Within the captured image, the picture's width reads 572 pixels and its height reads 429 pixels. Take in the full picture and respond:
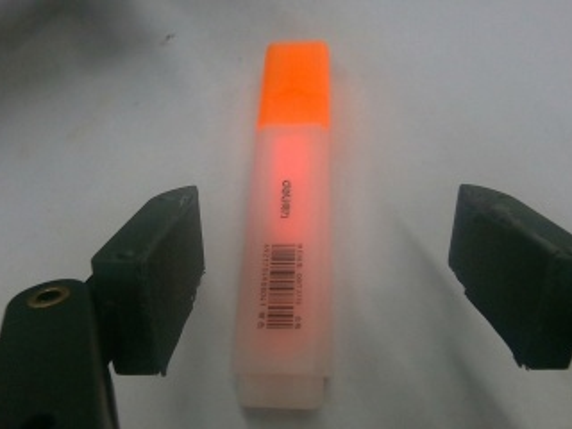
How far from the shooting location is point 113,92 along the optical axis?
0.162 m

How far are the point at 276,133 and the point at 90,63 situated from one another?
4.06 inches

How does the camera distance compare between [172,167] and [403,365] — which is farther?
[172,167]

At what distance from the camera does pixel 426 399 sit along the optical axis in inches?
3.82

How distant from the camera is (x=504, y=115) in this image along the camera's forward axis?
13.6cm

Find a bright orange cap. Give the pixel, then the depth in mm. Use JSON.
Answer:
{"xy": [297, 86], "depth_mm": 132}

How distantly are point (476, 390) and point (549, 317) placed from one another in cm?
4.0

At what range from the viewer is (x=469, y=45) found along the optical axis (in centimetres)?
15.4

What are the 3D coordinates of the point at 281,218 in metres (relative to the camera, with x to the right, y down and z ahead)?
(-0.001, 0.001, 0.109)

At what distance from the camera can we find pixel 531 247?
0.224ft

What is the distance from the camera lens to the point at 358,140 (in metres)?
0.138

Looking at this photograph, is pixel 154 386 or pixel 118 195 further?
pixel 118 195

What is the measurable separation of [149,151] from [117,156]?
12 mm

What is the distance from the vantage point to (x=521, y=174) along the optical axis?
0.408 ft

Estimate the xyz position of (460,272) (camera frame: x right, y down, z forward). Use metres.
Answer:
(0.044, 0.015, 0.097)

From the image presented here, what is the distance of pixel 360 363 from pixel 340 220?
0.043 meters

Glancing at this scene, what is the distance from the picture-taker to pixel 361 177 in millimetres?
130

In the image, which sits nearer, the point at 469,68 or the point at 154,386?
the point at 154,386
